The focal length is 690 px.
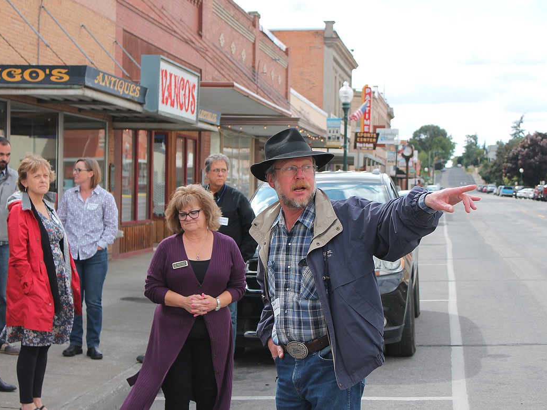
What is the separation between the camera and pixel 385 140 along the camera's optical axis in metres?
30.5

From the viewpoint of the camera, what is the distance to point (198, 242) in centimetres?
465

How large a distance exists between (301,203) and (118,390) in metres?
3.36

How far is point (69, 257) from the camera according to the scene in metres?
5.52

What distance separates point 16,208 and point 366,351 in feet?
10.4

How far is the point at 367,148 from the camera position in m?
26.3

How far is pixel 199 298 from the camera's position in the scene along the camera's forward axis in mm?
4436

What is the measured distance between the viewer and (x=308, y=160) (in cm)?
341

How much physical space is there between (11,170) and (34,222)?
7.33ft

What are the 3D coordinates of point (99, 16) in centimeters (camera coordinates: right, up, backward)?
(-340, 368, -1351)

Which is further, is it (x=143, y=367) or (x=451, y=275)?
(x=451, y=275)

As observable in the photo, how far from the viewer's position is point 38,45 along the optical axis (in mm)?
11493

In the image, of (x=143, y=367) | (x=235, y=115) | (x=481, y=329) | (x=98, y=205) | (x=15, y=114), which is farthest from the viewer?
(x=235, y=115)

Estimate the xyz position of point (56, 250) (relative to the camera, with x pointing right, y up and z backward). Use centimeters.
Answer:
(-166, -35, -530)

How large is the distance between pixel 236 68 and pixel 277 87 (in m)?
6.91

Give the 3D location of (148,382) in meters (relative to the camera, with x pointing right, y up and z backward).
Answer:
(-0.79, -1.12, -4.37)

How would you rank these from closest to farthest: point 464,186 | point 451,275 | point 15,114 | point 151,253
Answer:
point 464,186
point 15,114
point 451,275
point 151,253

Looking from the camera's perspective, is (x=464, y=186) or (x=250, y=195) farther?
(x=250, y=195)

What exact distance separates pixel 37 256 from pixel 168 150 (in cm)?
1291

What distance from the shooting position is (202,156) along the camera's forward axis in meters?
20.2

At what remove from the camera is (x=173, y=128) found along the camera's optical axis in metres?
14.7

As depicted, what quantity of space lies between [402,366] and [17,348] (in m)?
3.85

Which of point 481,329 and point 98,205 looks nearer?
point 98,205
